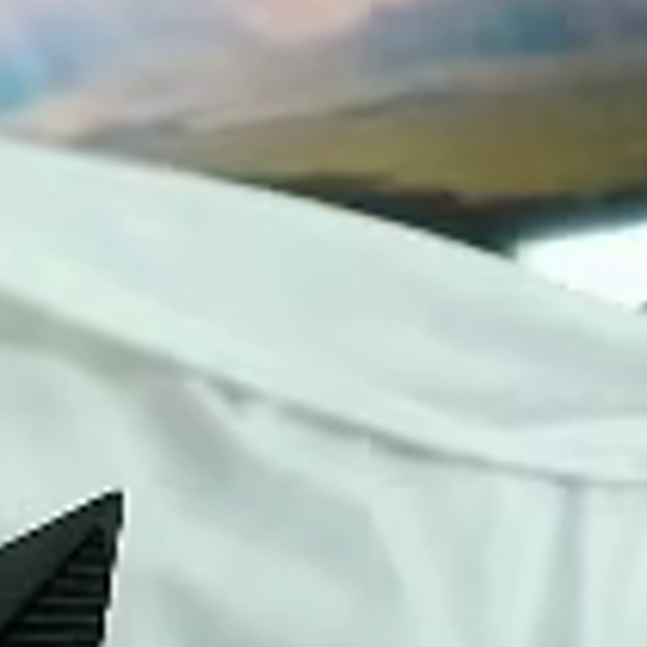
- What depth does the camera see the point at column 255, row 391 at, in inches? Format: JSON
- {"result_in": 16.2}
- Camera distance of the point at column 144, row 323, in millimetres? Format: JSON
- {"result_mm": 394}
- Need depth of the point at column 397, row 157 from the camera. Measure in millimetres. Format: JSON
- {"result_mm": 479}
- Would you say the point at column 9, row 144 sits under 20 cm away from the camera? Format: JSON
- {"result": false}
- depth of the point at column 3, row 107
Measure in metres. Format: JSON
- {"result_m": 0.401}
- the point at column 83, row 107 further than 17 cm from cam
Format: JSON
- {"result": true}
